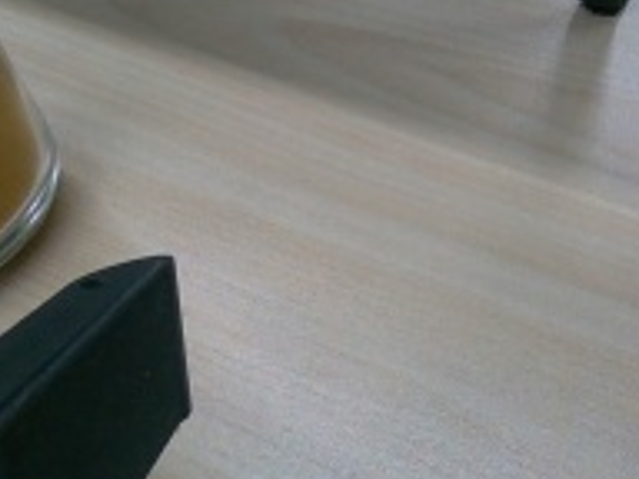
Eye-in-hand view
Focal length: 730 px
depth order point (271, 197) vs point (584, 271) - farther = Point (271, 197)
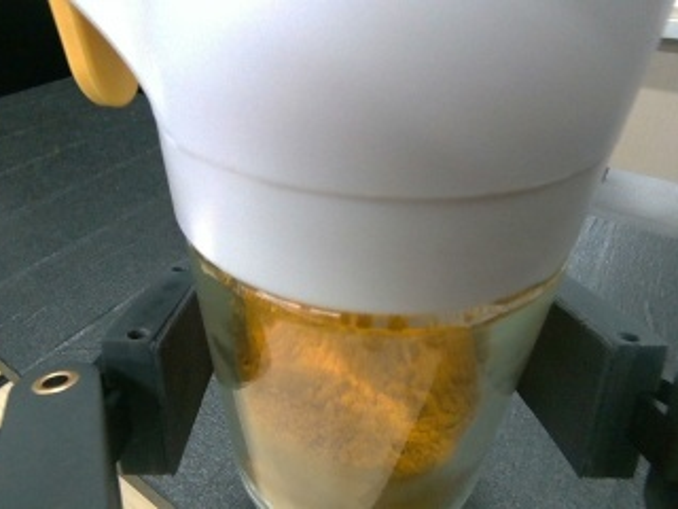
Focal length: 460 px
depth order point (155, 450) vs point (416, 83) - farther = Point (155, 450)
